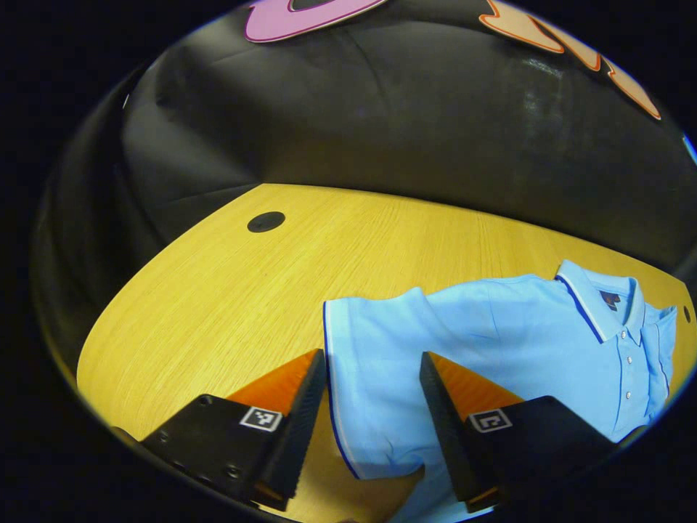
<question>Could you figure out which of the spot at (186, 293) and the spot at (354, 302) is farther away?</question>
<answer>spot at (186, 293)</answer>
<question>When you look at this picture and think about how far things are from the camera, which would you say is nearer, the spot at (493, 341) or the spot at (433, 198)?</question>
<answer>spot at (493, 341)</answer>
<question>the spot at (264, 289) further than 38 centimetres from cam</question>
<answer>no</answer>
<question>What's the as-the-crow-flies distance from the spot at (186, 293) to the spot at (444, 314), in centimetres? Leave out the unit.</question>
<answer>24.2</answer>
<question>Determine whether the spot at (444, 314) is located at a distance greater than 20 centimetres from the camera.</question>
<answer>no</answer>
<question>From the camera's point of view, is the spot at (258, 403) more than 3 centimetres away?</question>
<answer>yes</answer>
<question>Checking: how far is the spot at (258, 403) from the spot at (354, 302), in centimetres? Leave out the unit.</question>
<answer>10.8</answer>
